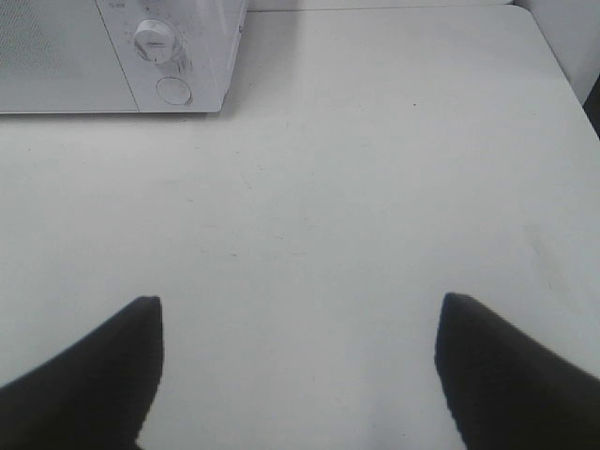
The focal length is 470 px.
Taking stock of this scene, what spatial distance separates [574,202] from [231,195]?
32.6 cm

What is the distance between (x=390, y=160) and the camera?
1.594 ft

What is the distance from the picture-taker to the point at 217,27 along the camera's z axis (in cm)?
49.3

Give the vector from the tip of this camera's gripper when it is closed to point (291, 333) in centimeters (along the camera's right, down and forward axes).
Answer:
(-0.7, 6.9, 25.0)

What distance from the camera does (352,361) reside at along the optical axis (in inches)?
13.94

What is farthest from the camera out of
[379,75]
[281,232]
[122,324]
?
[379,75]

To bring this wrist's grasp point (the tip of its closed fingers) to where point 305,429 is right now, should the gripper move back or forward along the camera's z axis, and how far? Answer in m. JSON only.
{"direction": "forward", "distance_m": 0.205}

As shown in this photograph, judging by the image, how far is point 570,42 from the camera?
1.837 ft

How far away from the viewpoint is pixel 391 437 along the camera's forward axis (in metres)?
0.320

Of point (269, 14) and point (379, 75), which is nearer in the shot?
point (379, 75)

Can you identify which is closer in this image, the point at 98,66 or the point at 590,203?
the point at 590,203

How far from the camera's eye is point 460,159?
0.483 metres

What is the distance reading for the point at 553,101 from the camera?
1.760ft

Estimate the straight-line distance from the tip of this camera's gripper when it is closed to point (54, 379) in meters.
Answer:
0.059

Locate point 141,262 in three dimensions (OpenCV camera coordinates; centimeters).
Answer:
(-14.2, 5.0, 41.9)

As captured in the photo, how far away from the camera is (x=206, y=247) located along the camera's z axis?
1.396ft

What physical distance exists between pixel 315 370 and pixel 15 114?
46.8cm

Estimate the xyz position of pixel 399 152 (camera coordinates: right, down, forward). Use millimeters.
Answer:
(105, -57, 493)

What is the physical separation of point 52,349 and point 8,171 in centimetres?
22.9

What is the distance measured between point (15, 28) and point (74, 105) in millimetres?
95

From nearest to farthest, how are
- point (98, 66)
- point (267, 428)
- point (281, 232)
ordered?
point (267, 428) → point (281, 232) → point (98, 66)

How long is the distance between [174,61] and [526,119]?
38.0 cm

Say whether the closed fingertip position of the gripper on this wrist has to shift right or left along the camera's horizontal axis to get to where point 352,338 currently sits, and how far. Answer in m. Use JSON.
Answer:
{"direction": "right", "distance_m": 0.040}

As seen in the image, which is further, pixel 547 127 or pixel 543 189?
pixel 547 127

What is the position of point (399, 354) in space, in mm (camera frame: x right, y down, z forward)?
(75, 112, 356)

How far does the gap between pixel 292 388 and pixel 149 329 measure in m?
0.259

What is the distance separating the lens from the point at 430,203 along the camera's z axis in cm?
44.7
